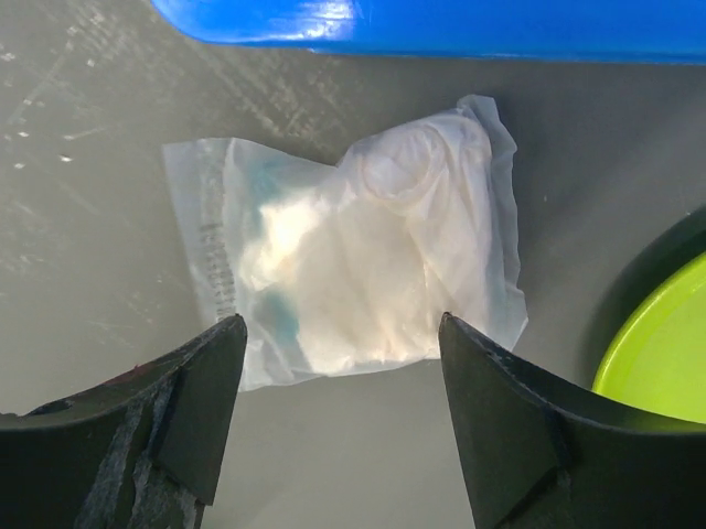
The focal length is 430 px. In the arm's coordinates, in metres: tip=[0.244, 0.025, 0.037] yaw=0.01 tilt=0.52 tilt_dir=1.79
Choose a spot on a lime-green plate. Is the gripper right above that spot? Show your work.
Lime-green plate: at (662, 343)
Where the gripper would land: (344, 318)
Gap right in the image ≈ 0.117 m
Gap up in the image ≈ -0.009 m
Image right, in the arm's axes = (cos(yaw), sin(yaw)) = (cos(0.01), sin(0.01)) = (1.000, 0.010)
Image up, in the arm's axes = (-sin(yaw), cos(yaw)) = (-0.010, 1.000)
Move = gap right × image right + gap up × image up = 0.117 × (1.000, 0.010) + (-0.009) × (-0.010, 1.000) = (0.117, -0.008) m
New position = tip + move = (0.244, 0.025) + (0.117, -0.008) = (0.361, 0.017) m
Distance to move = √(0.117² + (-0.008)²) = 0.117 m
Lined up (within 0.02 m)? 0.117 ≥ 0.02, so no
